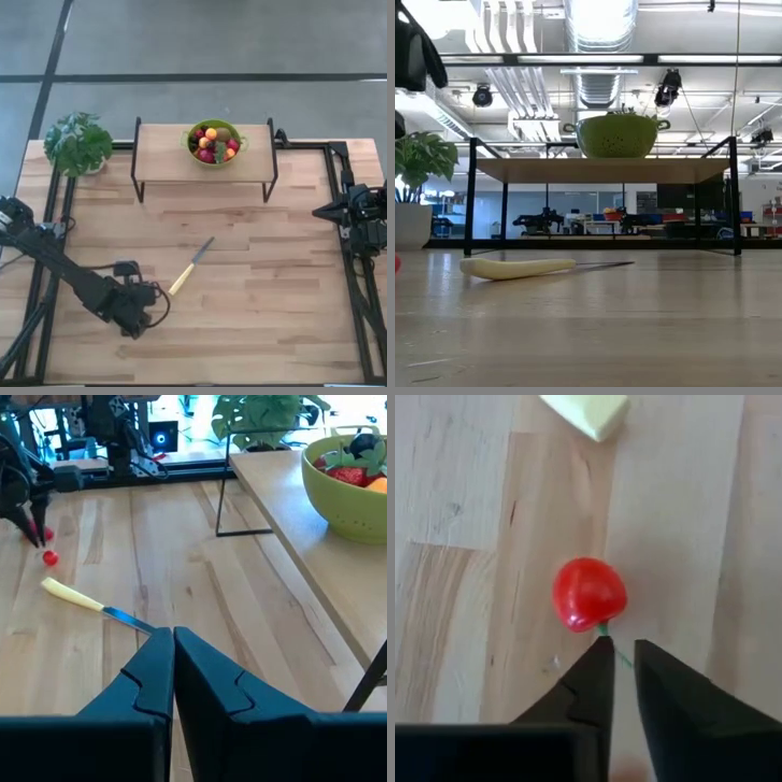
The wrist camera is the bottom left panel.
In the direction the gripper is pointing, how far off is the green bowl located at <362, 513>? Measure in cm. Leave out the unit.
19.9
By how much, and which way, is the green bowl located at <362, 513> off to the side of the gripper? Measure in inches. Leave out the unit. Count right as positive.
+6.8
